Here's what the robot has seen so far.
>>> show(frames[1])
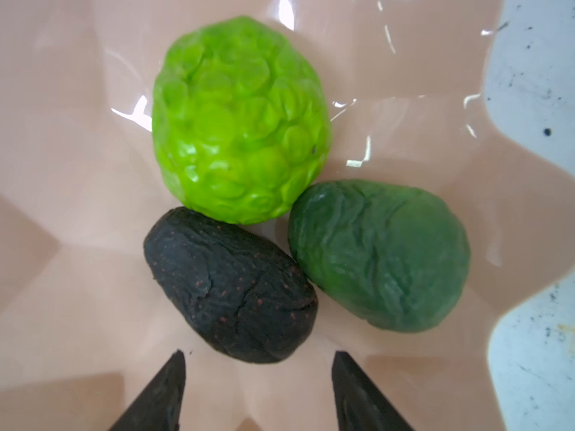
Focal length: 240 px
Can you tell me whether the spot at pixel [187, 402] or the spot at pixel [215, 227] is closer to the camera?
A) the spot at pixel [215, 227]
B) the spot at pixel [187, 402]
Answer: A
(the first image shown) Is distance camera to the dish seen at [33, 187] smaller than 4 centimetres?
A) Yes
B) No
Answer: B
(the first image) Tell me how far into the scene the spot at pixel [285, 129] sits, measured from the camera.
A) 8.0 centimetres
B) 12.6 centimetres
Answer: A
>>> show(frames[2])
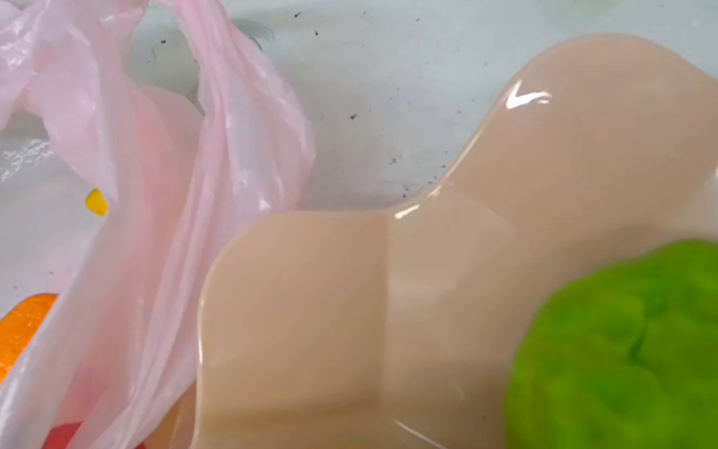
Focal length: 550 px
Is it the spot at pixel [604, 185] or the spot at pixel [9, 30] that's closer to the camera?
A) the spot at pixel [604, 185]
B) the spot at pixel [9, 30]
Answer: A
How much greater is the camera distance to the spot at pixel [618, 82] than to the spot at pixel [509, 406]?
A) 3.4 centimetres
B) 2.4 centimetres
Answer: B
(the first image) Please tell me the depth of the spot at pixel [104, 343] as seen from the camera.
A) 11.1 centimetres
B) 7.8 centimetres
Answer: A
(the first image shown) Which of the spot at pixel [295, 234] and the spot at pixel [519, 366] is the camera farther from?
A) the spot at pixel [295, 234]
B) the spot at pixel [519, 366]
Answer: B
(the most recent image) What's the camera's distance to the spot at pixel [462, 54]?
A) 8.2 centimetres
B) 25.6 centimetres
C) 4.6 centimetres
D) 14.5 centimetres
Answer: B
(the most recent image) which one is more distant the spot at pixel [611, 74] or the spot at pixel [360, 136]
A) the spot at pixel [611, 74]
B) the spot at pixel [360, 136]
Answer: B
